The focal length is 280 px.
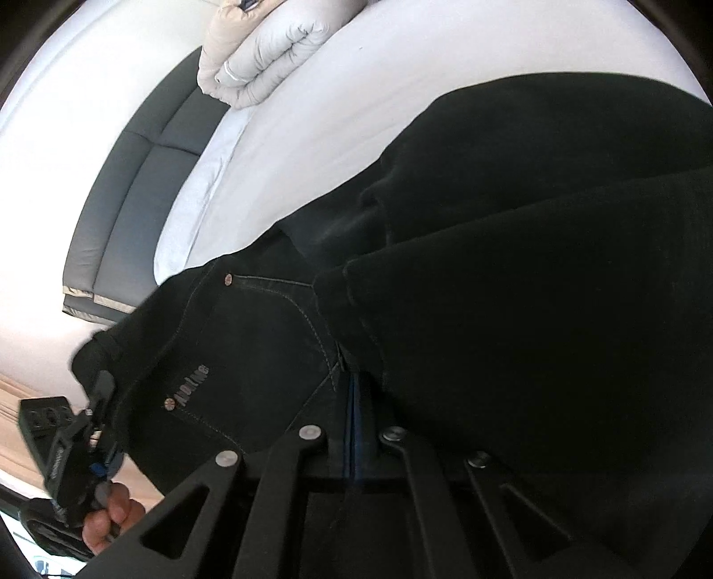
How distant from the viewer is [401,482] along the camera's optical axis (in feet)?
0.204

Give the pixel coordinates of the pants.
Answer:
(513,267)

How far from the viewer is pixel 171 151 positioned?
100.0 cm

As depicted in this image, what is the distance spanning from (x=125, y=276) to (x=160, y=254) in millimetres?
315

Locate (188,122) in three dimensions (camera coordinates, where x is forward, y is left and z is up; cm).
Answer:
(100.6, 89.8, 98.6)

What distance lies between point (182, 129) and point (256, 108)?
54.6 cm

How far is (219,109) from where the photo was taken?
1064 mm

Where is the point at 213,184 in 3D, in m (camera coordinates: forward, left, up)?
(0.846, 0.532, 0.458)

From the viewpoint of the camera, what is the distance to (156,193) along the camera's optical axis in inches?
39.47

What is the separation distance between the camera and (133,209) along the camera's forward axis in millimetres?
946

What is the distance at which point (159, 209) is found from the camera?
102.4 cm

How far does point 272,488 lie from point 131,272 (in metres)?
1.419

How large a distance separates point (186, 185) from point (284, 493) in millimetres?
1263

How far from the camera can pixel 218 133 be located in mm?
950

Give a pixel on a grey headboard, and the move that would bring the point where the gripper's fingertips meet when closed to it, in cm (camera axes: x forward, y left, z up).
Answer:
(134,196), offset (80.8, 109.6, 58.6)

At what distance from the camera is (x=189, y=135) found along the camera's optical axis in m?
1.029
